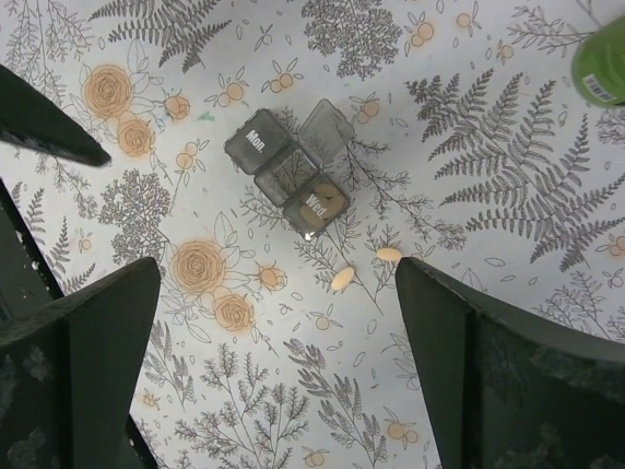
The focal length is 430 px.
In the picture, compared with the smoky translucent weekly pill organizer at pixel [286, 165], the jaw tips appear lower.
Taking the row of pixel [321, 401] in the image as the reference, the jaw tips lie above it.
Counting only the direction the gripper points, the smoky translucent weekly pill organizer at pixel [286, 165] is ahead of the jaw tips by 12.0 centimetres.
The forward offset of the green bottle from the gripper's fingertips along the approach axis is 13.4 centimetres.
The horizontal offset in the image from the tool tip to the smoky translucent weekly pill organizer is 0.7 centimetres right.
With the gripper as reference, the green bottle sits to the right.
